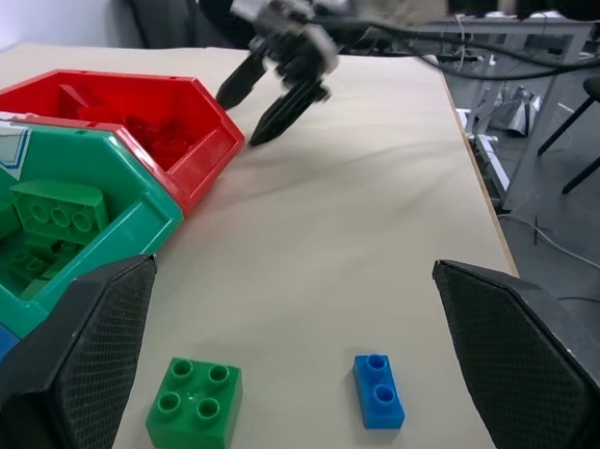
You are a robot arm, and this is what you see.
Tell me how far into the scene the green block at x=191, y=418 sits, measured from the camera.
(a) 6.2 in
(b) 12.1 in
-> (a)
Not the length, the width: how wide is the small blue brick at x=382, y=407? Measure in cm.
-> 1.6 cm
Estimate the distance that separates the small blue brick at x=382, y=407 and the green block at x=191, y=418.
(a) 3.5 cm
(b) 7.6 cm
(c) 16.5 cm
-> (b)
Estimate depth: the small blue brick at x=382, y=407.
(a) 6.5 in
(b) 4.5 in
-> (a)
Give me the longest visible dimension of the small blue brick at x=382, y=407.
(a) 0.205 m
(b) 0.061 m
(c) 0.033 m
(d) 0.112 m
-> (c)
